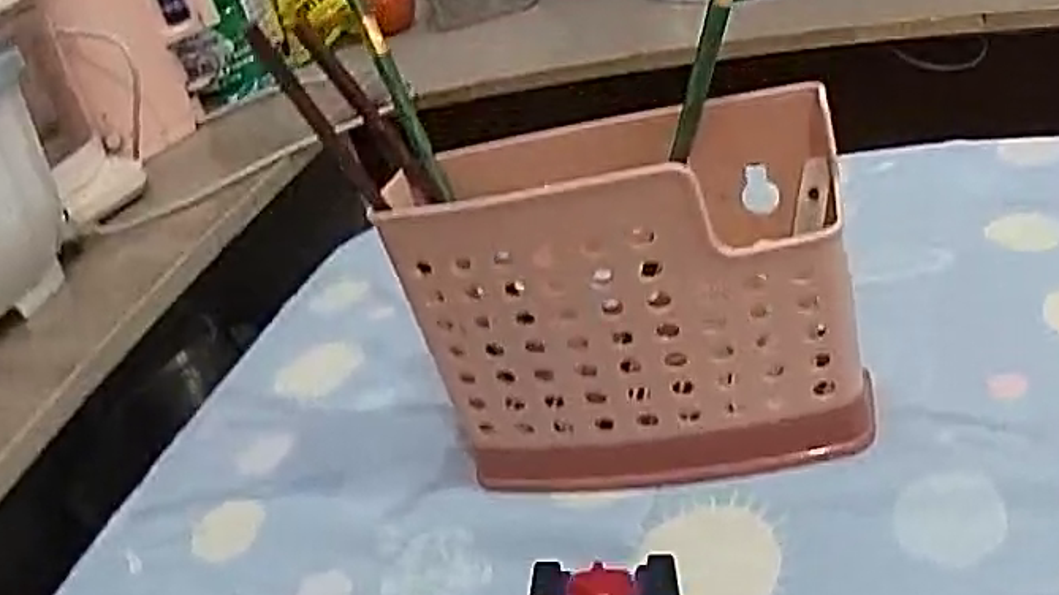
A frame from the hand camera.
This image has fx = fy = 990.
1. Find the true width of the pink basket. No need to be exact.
About 18 centimetres across.
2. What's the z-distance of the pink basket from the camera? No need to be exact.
Roughly 39 centimetres.
